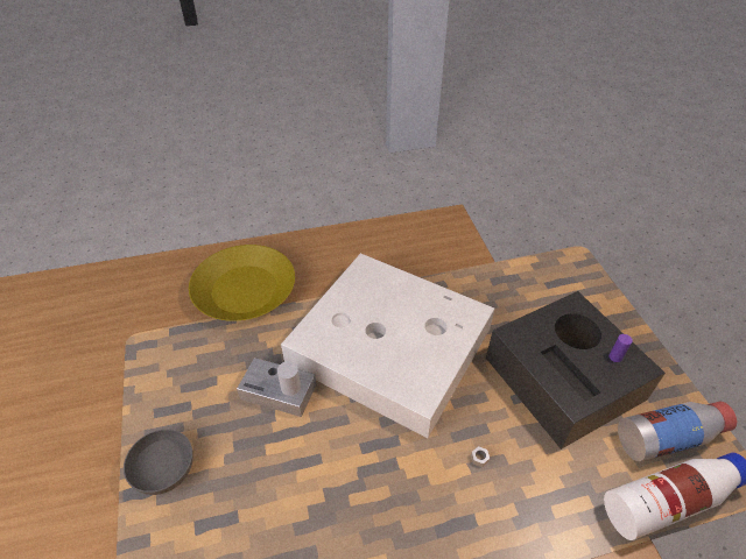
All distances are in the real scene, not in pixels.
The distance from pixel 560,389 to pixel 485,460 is 0.10 m.
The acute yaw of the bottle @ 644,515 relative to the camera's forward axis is 71 degrees.
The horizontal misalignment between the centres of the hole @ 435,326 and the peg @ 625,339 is 0.19 m.
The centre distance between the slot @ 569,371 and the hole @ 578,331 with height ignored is 0.06 m.
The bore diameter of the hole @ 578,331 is 0.05 m.
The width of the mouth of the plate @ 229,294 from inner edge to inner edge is 0.13 m.
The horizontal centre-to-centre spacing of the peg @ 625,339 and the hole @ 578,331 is 0.05 m.
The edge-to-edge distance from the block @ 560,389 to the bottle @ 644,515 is 0.06 m.
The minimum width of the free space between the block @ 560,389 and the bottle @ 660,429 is 0.01 m.
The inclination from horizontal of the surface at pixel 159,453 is 0 degrees.
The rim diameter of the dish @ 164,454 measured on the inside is 0.06 m.
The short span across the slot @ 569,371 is 0.02 m.
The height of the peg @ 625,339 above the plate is 0.03 m.
